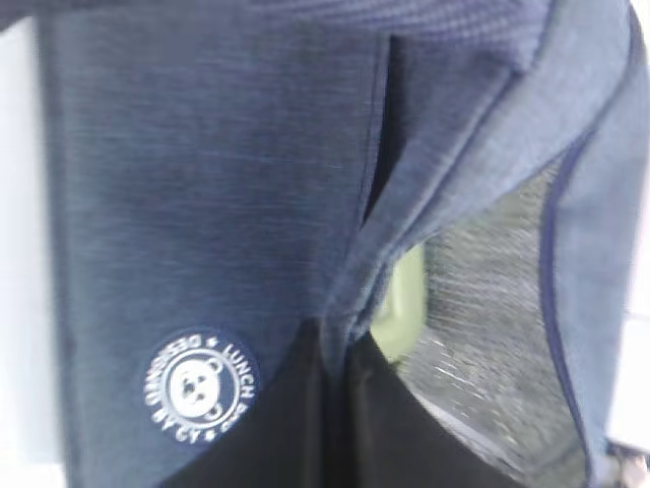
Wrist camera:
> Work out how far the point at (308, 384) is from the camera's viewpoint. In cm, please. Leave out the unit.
8.8
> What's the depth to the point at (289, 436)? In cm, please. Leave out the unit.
7.3
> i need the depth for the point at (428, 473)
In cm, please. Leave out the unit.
6.3
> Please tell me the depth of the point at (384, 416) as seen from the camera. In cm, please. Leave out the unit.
7.8
